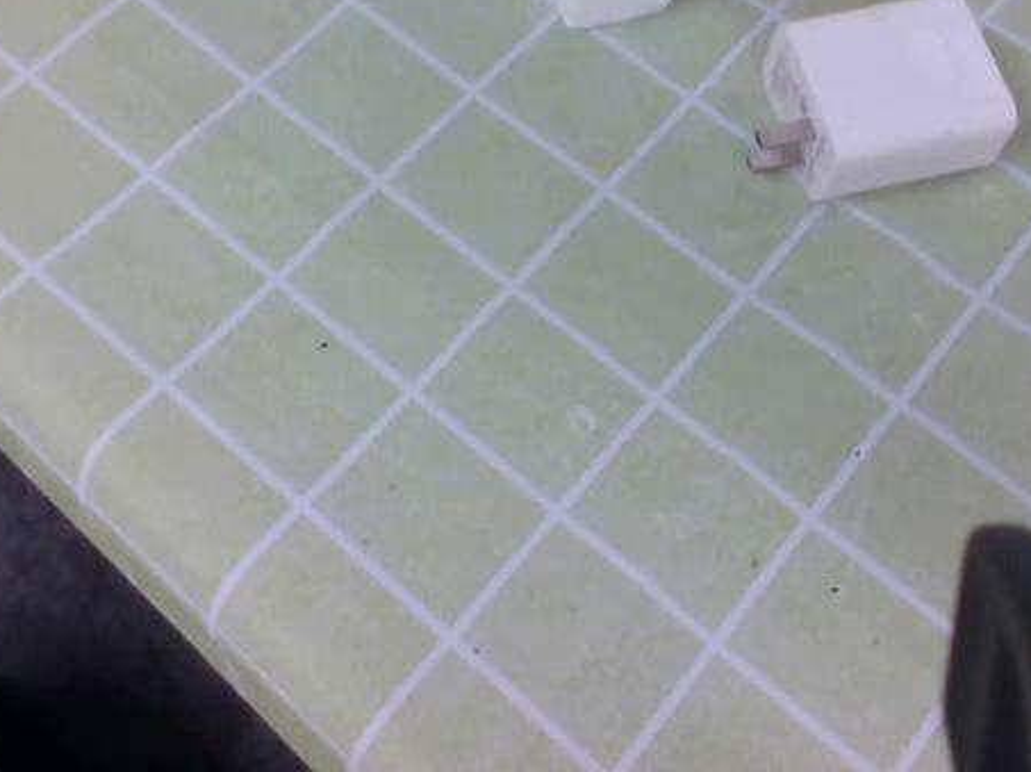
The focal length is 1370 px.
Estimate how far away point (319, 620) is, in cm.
33.0
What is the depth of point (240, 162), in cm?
38.5
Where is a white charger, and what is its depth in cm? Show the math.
Position in the image: (888, 94)
Edge pixels: (777, 117), (997, 73)
Size in the image = sqrt((997 - 777)^2 + (117 - 73)^2) = 224 px
Actual size ≈ 5.9 cm
Distance from the camera = focal length * actual size / size in the image = 1370 * 5.9 / 224 = 36.1 cm
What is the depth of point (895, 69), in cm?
37.4
